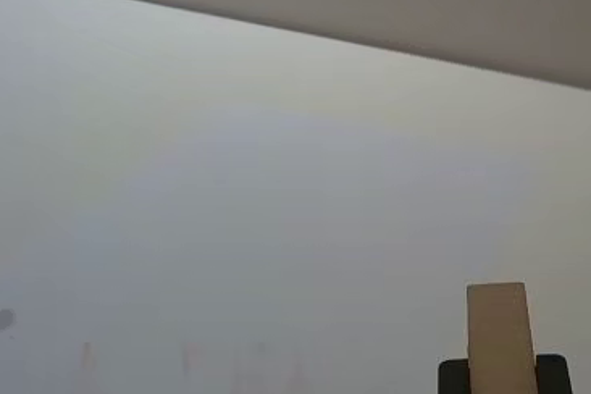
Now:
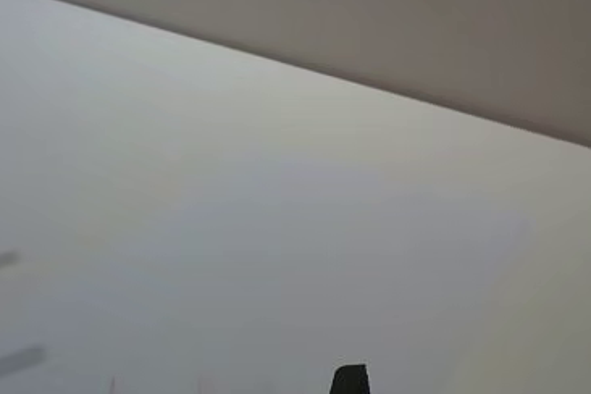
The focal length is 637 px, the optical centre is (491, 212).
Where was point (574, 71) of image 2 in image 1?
[568, 12]
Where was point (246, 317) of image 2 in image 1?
[231, 274]
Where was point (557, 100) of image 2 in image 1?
[553, 45]
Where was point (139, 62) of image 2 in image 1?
[110, 35]
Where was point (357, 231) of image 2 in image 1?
[348, 183]
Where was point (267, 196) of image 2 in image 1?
[249, 154]
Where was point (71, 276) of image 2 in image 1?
[39, 245]
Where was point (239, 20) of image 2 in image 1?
out of view
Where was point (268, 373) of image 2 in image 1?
[258, 330]
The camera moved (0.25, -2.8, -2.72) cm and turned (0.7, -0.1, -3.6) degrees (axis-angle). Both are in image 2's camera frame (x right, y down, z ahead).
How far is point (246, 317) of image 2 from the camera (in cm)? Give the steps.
In image 1: (231, 274)
Lens distortion: small
Corrected for the turn = (231, 274) rotated by (-0.7, 0.1, 3.6) degrees = (228, 265)
Disparity in y = 265 - 317 = -52 px
Pixels from centre = 265 - 212 = 53 px
Depth = (focal length * move down - pixels from centre * move ahead) / disparity = (637 * (-2.8) - 53 * (-2.72)) / (-52) = (-1783.6 - (-144.16)) / (-52) = -1639.44 / (-52) = 31.5 cm
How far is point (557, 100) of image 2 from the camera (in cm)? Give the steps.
In image 1: (553, 45)
Lens distortion: small
Corrected for the turn = (553, 45) rotated by (-0.7, 0.1, 3.6) degrees = (564, 57)
Disparity in y = 57 - 100 = -43 px
Pixels from centre = 57 - 212 = -155 px
Depth = (focal length * move down - pixels from centre * move ahead) / disparity = (637 * (-2.8) - (-155) * (-2.72)) / (-43) = (-1783.6 - 421.6) / (-43) = -2205.2 / (-43) = 51.3 cm
